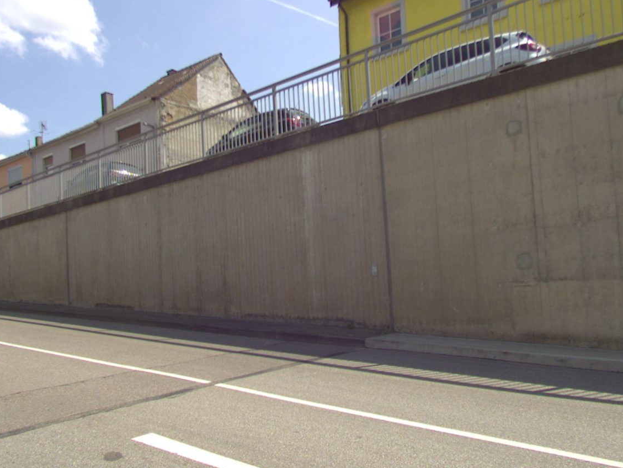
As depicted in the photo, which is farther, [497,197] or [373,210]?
[373,210]

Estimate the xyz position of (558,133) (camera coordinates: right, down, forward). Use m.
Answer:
(3.84, -1.52, 9.05)

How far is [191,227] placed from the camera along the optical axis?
553 inches

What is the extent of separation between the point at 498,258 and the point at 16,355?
326 inches

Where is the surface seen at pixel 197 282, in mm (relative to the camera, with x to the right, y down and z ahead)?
(-2915, 1204, 13818)

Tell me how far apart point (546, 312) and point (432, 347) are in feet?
6.13

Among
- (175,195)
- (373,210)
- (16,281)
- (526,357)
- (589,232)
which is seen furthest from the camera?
(16,281)

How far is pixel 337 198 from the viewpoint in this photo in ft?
37.3

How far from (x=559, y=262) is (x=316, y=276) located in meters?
4.64

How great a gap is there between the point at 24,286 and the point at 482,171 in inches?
669

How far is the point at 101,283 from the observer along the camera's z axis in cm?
1651

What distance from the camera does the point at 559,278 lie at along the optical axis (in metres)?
8.89

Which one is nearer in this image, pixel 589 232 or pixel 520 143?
pixel 589 232

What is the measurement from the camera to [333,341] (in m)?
9.95

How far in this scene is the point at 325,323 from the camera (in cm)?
1139

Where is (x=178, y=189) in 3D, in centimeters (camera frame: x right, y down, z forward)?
(-355, -116, 1446)

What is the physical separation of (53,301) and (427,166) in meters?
14.0

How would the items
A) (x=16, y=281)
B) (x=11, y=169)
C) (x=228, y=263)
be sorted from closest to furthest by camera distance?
(x=228, y=263), (x=16, y=281), (x=11, y=169)

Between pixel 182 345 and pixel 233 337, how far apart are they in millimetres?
1392

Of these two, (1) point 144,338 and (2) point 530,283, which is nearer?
(2) point 530,283

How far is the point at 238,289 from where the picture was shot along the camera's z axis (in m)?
12.9

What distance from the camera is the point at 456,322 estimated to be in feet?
32.1

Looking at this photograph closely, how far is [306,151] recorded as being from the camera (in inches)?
468
